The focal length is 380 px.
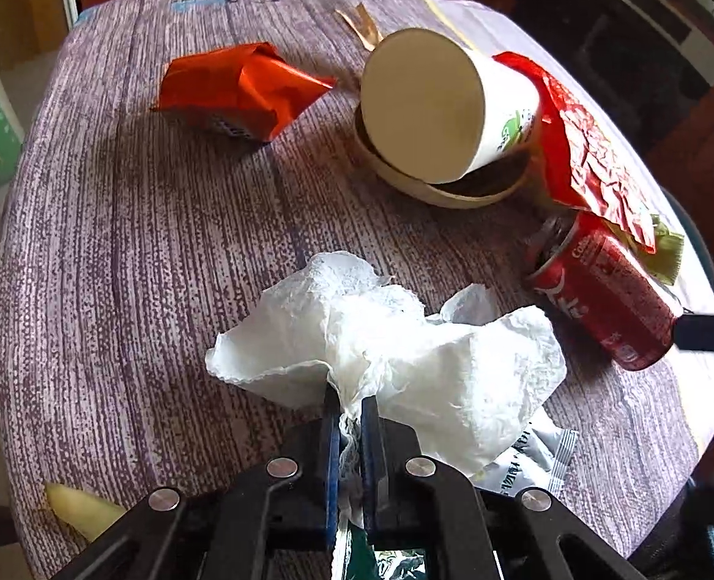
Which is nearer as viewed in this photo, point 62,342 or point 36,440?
point 36,440

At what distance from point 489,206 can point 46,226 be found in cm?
24.9

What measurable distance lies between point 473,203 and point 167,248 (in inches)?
5.67

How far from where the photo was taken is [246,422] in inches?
5.24

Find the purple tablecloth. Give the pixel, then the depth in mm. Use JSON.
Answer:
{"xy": [143, 247], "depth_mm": 151}

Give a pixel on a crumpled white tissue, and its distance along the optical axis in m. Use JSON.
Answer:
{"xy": [394, 345], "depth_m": 0.125}

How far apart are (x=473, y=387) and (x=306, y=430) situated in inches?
2.24

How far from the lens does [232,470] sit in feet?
0.41

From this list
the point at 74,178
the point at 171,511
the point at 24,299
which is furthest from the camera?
the point at 74,178

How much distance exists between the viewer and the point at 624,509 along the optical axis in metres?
0.15

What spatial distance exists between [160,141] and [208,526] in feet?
0.63

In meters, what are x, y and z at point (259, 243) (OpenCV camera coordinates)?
(-0.044, -0.021, 0.167)

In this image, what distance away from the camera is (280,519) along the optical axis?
66mm

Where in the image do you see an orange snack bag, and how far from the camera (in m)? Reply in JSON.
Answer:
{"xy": [241, 94], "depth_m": 0.144}

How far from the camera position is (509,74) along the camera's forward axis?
15.0cm

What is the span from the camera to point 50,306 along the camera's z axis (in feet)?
0.42

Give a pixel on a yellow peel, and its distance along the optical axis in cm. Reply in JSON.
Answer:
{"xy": [82, 510], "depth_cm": 9.0}

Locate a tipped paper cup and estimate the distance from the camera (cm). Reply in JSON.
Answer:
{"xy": [449, 100], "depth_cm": 13.5}

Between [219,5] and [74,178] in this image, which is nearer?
[74,178]

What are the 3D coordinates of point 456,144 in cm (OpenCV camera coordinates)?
(4.1, -5.9, 14.2)

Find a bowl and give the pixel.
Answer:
(449, 192)

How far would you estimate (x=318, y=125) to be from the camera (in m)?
0.21

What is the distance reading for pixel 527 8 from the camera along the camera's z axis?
0.79 meters
